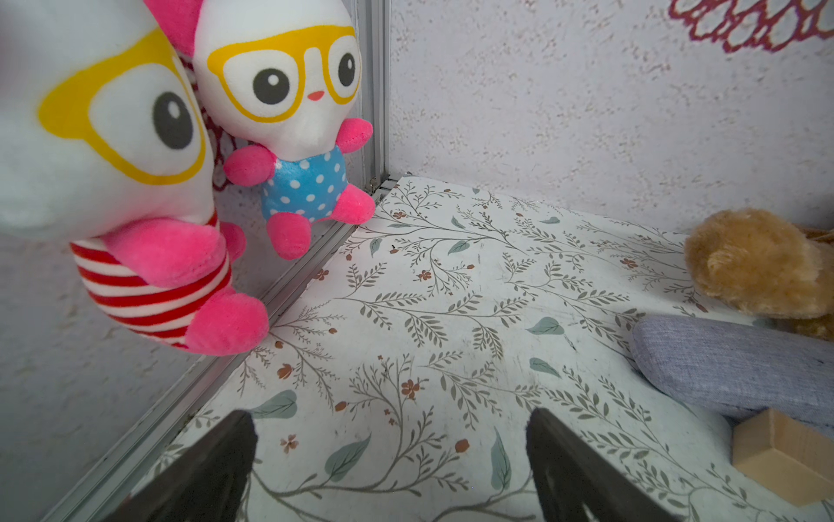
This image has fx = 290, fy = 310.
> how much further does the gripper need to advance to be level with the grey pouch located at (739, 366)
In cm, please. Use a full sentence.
Along where the gripper points, the separation between its tips and the grey pouch located at (739, 366) is 7.1 cm.
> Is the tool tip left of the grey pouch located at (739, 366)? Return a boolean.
True
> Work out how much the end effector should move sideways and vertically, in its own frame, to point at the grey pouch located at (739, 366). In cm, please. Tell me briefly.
You'd move 21.3 cm right and 4.9 cm down.
